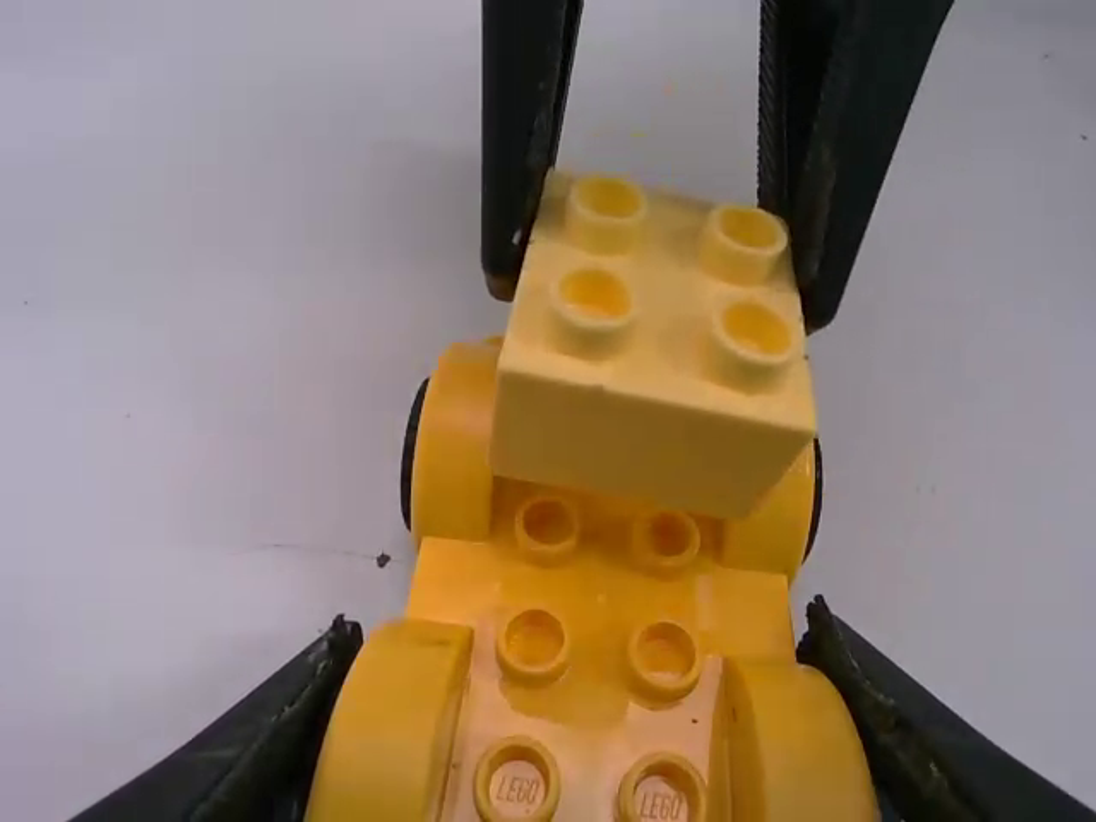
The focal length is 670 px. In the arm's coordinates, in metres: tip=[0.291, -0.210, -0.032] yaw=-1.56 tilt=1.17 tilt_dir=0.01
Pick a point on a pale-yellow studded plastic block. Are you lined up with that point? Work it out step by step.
Pale-yellow studded plastic block: pixel (651, 430)
Spot straight below the gripper: (566, 660)
Gap right in the picture ~ 0.010 m
Gap up in the picture ~ 0.009 m
Picture right, in the arm's axes = (cos(yaw), sin(yaw)) = (cos(-1.56), sin(-1.56)) = (0.011, -1.000)
Picture up, in the arm's axes = (-sin(yaw), cos(yaw)) = (1.000, 0.011)
Move = gap right * picture right + gap up * picture up = 0.010 * (0.011, -1.000) + 0.009 * (1.000, 0.011) = (0.009, -0.010) m
Target = tip + move = (0.291, -0.210) + (0.009, -0.010) = (0.300, -0.220) m
Distance to move = sqrt(0.009**2 + (-0.010)**2) = 0.013 m
Lined up (within 0.02 m)? 0.013 < 0.02, so yes
